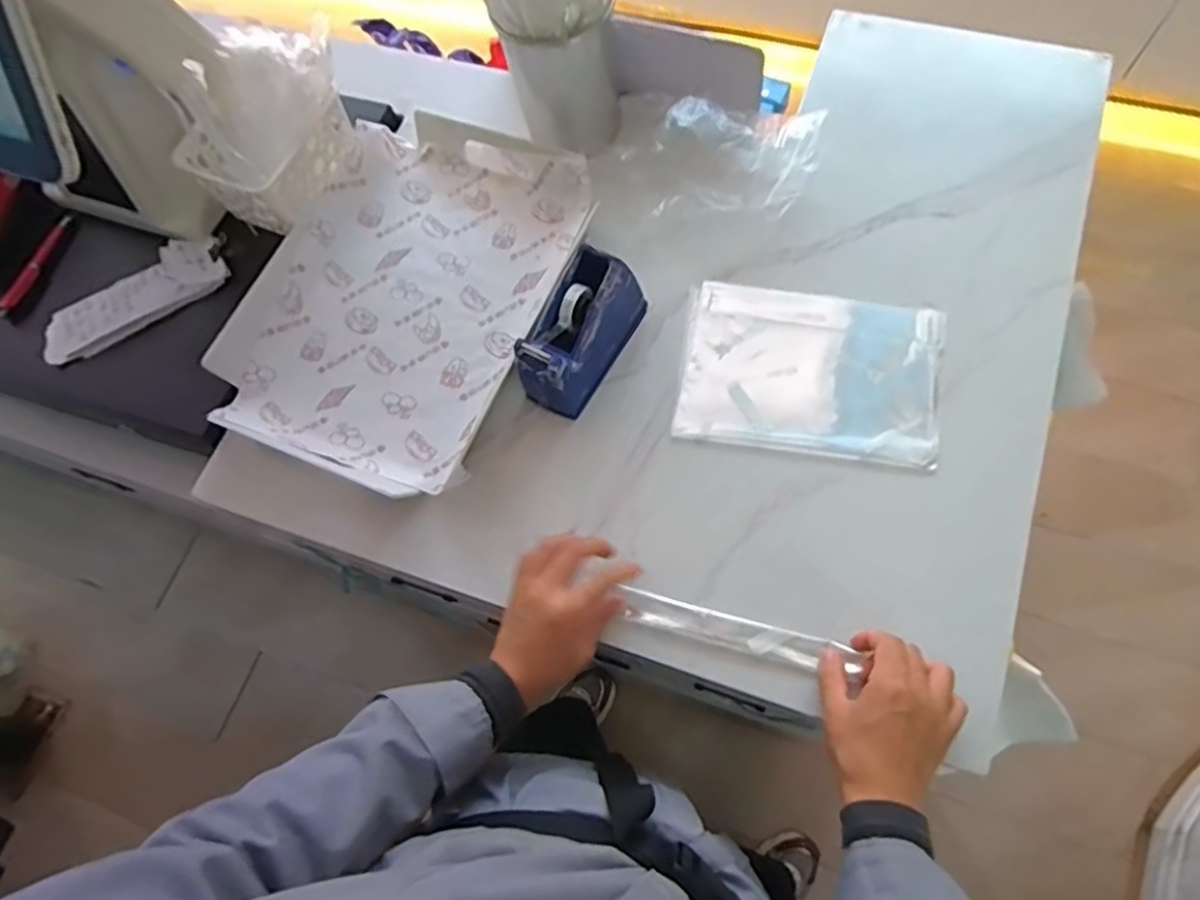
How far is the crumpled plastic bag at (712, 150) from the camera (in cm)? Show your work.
Edge pixels: (598, 159), (816, 159)
True size ≈ 21.5 cm
Apparent size = 816 − 598 = 218 px
Focal length ≈ 650 px
Distance from the camera = focal length × true size / apparent size = 650 × 21.5 / 218 = 64.1 cm
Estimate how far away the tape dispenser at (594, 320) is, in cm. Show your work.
Edge pixels: (624, 262), (534, 402)
True size ≈ 14.9 cm
Apparent size = √((624 − 534)² + (402 − 262)²) = 166 px
Distance from the camera = focal length × true size / apparent size = 650 × 14.9 / 166 = 58.3 cm
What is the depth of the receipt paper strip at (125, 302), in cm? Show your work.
Edge pixels: (43, 355), (224, 260)
True size ≈ 20.5 cm
Apparent size = √((224 − 43)² + (355 − 260)²) = 204 px
Distance from the camera = focal length × true size / apparent size = 650 × 20.5 / 204 = 65.3 cm
